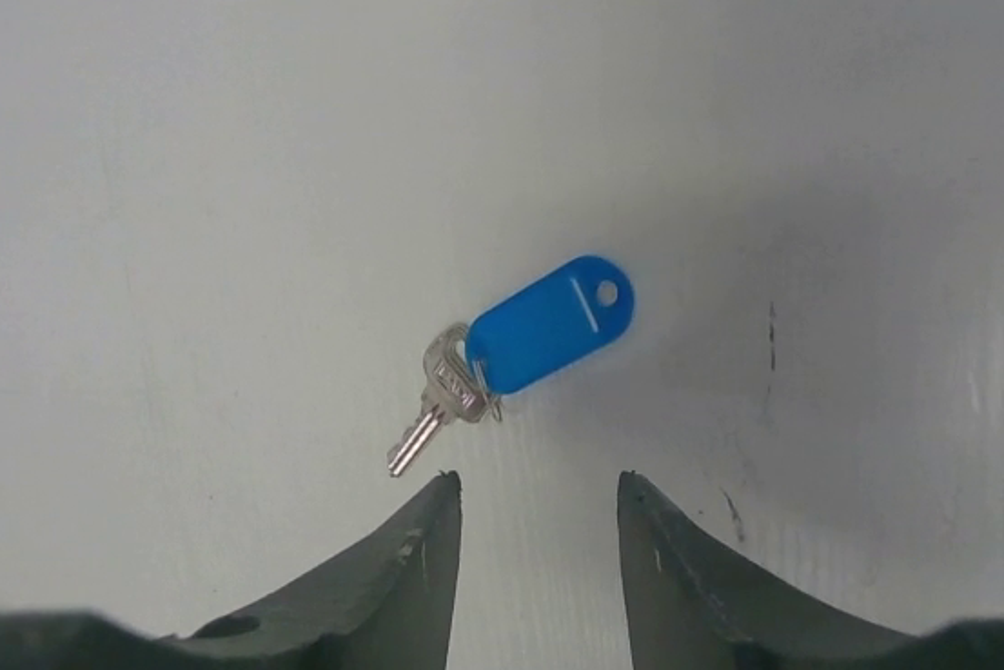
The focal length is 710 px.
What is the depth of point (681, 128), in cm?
15.8
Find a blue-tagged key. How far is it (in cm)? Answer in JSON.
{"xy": [572, 311], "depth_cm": 17.5}
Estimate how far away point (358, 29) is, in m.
0.193
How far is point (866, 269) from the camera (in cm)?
14.6
